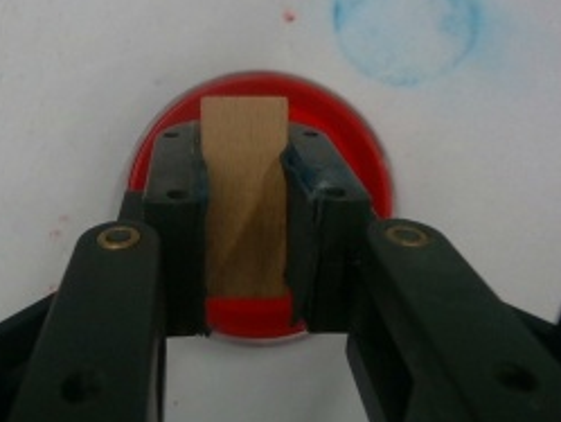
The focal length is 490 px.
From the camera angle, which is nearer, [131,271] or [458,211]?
[131,271]

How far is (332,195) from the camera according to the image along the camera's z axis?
81 millimetres

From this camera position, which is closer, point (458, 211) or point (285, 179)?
point (285, 179)

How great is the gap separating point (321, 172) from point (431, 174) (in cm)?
8.2

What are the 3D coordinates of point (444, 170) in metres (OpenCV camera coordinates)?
(0.050, -0.013, 0.159)

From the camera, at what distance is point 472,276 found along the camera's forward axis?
0.229 feet

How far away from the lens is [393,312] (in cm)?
6.8

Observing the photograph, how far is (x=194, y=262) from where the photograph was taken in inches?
3.00

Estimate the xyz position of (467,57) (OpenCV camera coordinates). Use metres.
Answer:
(0.058, -0.049, 0.163)

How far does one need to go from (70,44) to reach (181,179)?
0.108m

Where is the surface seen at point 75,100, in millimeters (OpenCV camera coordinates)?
(-69, -37, 157)

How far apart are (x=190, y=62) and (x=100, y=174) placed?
0.157 ft

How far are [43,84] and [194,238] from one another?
116 millimetres

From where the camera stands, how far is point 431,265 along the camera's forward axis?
72mm

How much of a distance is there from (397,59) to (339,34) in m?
0.020

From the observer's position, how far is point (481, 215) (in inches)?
6.21

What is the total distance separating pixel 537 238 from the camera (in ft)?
0.517

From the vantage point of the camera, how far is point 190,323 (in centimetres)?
7.8

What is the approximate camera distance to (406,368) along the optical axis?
0.233ft

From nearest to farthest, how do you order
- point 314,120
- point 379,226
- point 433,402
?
point 433,402 < point 379,226 < point 314,120

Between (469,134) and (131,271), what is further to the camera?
(469,134)

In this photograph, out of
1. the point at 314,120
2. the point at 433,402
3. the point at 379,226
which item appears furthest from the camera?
the point at 314,120
